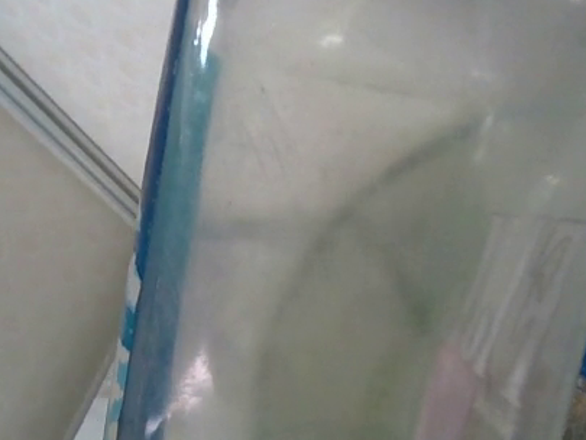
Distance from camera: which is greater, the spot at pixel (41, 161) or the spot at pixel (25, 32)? The spot at pixel (41, 161).
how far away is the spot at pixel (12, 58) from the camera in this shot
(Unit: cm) About 69.6 centimeters.
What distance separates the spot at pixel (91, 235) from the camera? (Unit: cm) About 82.5 centimeters.
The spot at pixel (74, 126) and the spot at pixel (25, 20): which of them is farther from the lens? The spot at pixel (74, 126).
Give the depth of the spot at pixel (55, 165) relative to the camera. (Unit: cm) About 78.2 centimeters.
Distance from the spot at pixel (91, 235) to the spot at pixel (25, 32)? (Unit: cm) About 29.6 centimeters.
